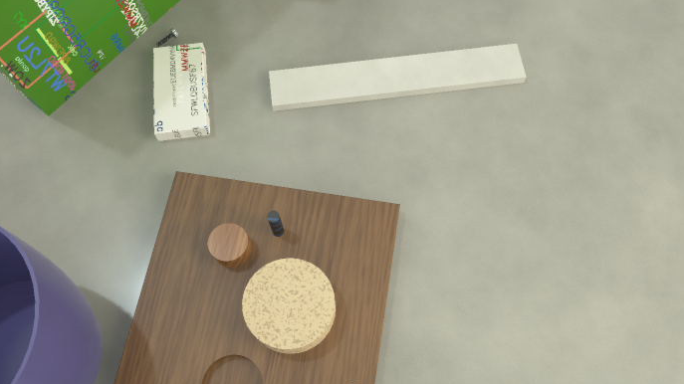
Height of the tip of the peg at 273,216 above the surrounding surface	25 mm
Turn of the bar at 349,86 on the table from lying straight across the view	7°
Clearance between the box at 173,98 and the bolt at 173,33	7 mm
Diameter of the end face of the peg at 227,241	24 mm
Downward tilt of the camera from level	66°
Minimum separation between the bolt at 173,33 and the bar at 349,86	76 mm
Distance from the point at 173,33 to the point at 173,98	59 mm
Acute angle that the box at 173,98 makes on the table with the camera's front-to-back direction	6°
